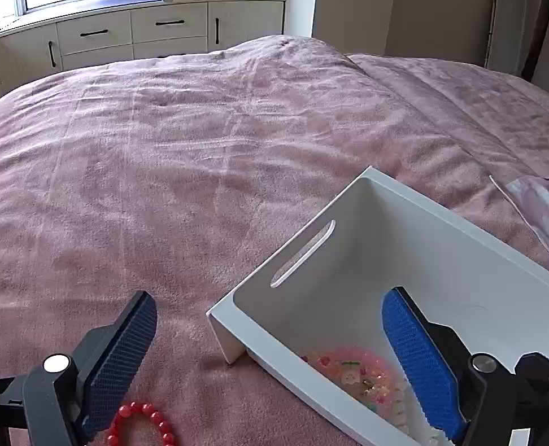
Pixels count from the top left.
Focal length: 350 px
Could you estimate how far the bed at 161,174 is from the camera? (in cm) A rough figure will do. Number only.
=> 41
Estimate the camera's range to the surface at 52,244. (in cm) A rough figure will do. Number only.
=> 32
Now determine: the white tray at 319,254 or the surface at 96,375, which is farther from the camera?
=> white tray at 319,254
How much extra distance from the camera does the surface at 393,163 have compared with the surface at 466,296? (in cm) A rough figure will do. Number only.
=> 14
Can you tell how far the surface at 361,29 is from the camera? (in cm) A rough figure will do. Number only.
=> 130
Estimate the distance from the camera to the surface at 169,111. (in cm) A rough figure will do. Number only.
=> 52
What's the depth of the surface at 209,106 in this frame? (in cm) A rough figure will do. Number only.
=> 54
